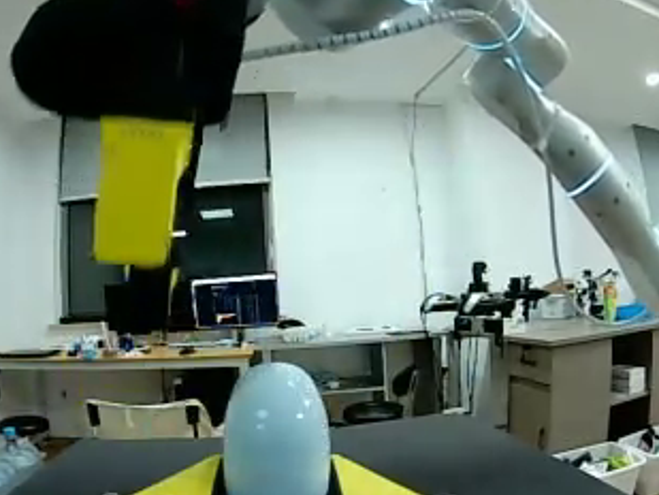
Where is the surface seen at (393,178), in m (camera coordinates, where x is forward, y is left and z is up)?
(3.183, -0.462, 0.498)

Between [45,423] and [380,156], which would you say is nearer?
[45,423]

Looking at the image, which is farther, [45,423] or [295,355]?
[295,355]

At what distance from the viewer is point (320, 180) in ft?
10.23

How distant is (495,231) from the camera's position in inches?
119.73

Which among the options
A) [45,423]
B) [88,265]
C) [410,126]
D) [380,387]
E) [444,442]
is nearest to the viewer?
[444,442]

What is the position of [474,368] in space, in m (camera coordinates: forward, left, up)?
(2.429, -0.848, -0.671)

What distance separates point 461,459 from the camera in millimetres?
510

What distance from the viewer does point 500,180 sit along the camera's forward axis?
3.11 metres

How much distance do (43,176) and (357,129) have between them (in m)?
2.36

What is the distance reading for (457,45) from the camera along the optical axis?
2590mm

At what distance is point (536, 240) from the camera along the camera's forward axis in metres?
3.07

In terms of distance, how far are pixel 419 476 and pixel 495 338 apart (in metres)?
1.72

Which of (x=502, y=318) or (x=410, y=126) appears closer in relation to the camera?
(x=502, y=318)

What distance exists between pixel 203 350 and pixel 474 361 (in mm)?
1526

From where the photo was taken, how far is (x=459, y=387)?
2.48m

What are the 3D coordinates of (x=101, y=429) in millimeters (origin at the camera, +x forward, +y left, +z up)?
(1330, 790, -632)

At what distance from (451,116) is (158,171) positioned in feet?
11.46

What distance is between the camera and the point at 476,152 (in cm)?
311.9

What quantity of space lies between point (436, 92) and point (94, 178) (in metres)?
2.62

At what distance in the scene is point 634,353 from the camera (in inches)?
72.38

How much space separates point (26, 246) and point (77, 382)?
1.09 metres

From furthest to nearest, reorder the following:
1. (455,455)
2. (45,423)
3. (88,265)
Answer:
1. (88,265)
2. (45,423)
3. (455,455)
